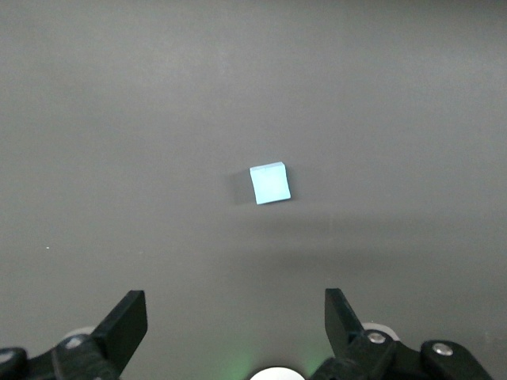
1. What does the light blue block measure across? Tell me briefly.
Width-wise, the light blue block comes in at 5.7cm.
